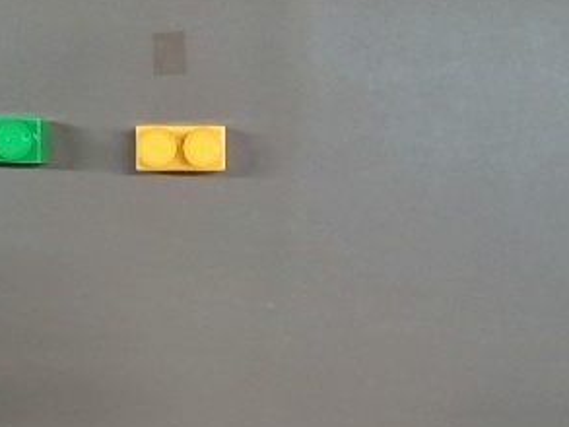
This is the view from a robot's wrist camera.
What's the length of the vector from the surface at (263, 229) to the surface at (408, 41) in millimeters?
174 mm.
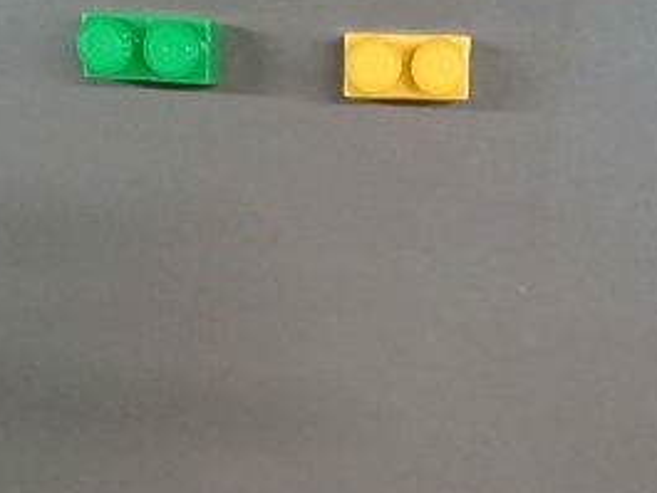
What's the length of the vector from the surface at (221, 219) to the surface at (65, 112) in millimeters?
100 mm.
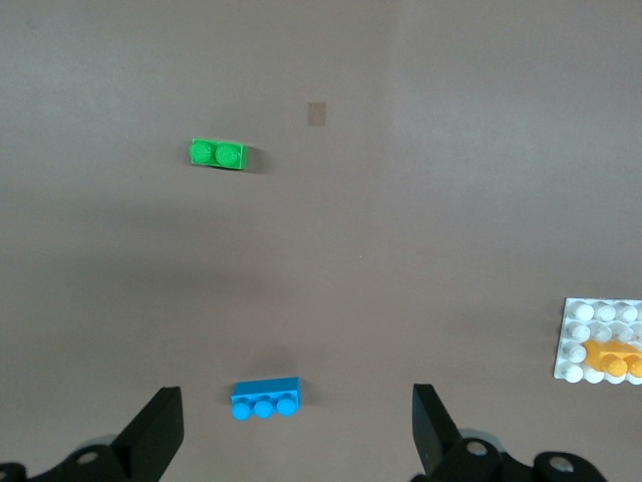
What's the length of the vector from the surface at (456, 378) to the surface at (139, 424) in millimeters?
555 mm.
